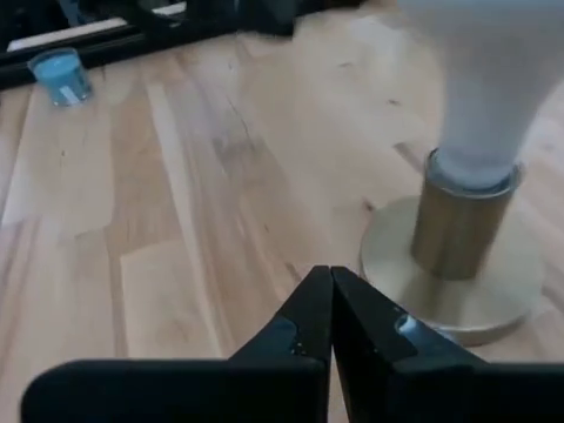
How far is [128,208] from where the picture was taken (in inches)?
11.54

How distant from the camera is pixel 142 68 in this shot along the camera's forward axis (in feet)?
1.57

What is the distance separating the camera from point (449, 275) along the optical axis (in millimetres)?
195

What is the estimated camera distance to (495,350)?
7.12 inches

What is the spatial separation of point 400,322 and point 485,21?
0.08 m

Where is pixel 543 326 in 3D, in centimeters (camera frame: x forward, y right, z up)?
(18.5, 13.3, -5.9)

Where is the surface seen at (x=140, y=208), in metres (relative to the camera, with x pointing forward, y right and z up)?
(0.291, -0.107, 0.002)

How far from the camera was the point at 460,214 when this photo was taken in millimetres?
163

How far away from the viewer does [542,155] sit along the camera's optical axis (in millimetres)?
276

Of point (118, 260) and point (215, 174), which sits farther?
point (215, 174)

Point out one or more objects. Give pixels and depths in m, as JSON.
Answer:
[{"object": "socket", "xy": [464, 223], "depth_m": 0.166}]

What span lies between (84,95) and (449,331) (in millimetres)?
441

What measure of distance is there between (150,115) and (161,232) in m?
0.17

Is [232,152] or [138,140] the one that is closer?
[232,152]

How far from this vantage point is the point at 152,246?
262 mm

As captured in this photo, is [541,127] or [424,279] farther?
[541,127]

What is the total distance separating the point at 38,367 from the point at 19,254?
99 mm

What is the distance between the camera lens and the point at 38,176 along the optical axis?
1.112 feet
